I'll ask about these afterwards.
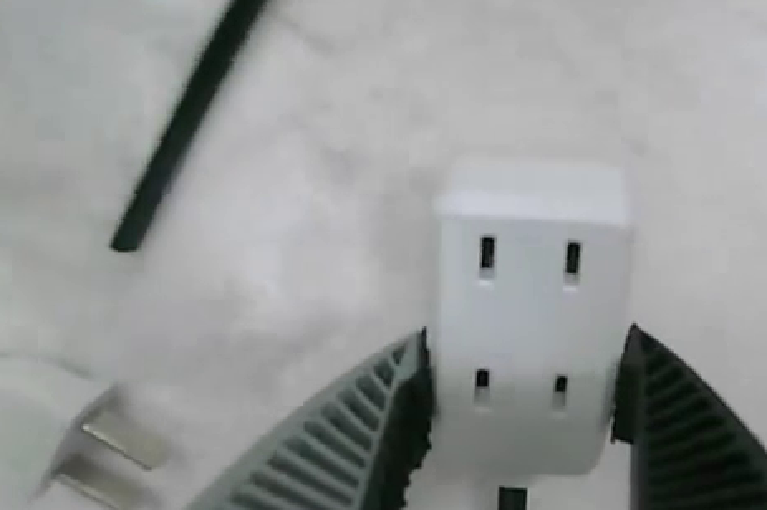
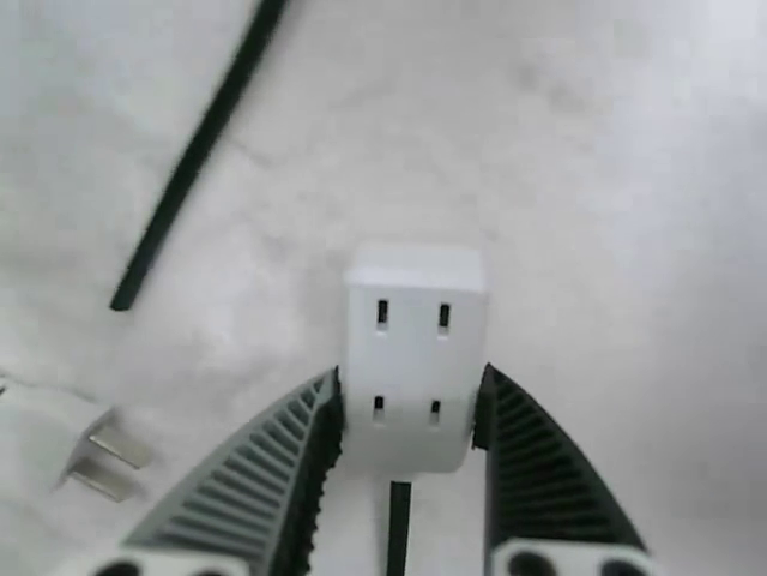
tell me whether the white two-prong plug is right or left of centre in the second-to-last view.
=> Left.
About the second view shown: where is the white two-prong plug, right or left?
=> Left.
